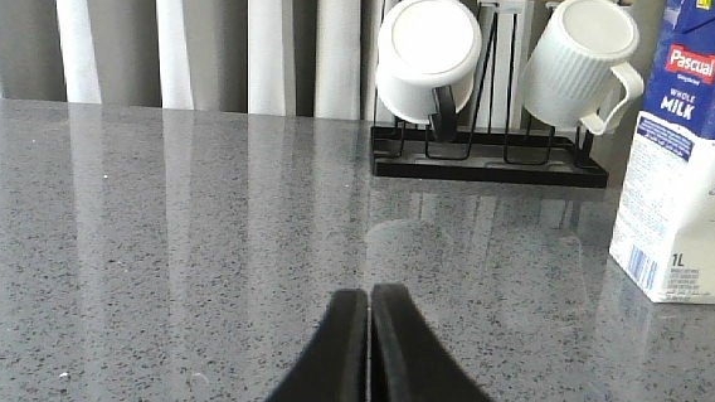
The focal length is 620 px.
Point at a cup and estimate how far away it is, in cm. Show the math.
Location: (587, 43)
Edge pixels: (558, 126), (620, 9)
Apparent size = sqrt((620 - 558)^2 + (126 - 9)^2) = 132 px
Physical size: about 11.5 cm
Depth = focal length * physical size / apparent size = 620 * 11.5 / 132 = 54.0 cm
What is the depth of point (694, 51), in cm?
36.9
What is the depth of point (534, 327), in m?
0.36
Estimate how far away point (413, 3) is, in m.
0.52
